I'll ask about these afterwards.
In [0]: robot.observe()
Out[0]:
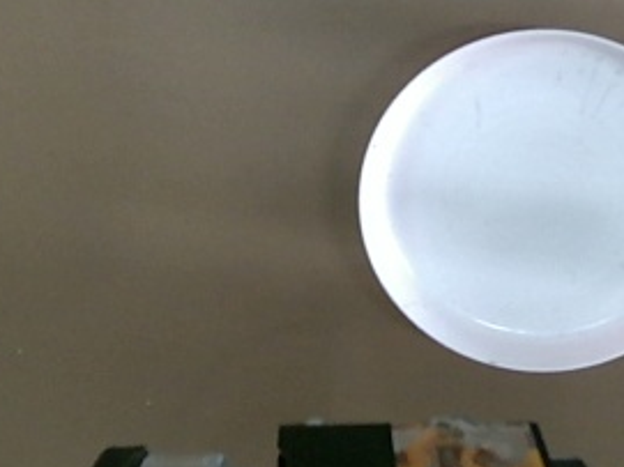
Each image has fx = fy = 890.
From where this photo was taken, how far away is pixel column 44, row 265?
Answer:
It's about 540 mm away.
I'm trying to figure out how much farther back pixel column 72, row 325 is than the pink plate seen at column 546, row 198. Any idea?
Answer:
96 mm.
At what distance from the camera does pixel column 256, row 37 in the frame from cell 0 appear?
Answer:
The depth is 460 mm.
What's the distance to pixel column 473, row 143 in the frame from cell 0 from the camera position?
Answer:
About 453 mm from the camera.
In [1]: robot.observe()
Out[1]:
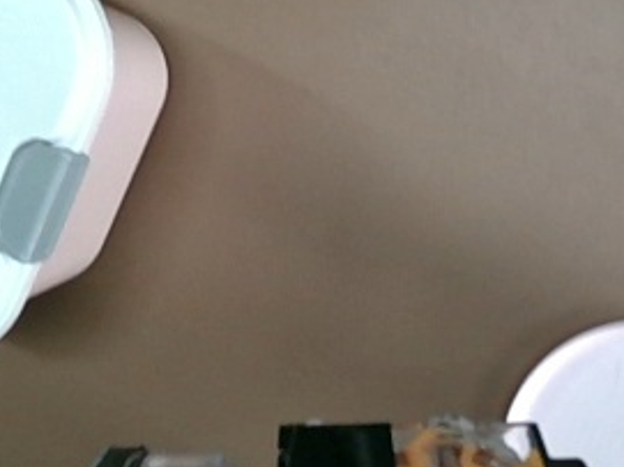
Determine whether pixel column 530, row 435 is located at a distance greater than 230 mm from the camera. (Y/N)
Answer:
N
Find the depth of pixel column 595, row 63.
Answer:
547 mm.
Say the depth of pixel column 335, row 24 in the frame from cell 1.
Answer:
Somewhere near 590 mm.
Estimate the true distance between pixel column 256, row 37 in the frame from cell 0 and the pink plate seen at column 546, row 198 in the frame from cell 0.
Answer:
roughly 172 mm
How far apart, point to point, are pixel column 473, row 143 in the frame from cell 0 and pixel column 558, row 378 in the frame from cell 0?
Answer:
146 mm or so.
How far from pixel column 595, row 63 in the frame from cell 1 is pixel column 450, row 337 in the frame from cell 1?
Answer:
Around 203 mm, point to point.
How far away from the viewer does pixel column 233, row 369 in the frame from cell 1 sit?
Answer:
The depth is 638 mm.
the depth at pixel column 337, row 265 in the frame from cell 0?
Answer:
I'd estimate 499 mm.
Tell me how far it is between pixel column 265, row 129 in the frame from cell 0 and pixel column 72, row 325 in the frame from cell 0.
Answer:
roughly 176 mm
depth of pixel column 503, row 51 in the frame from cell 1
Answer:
Somewhere near 562 mm.
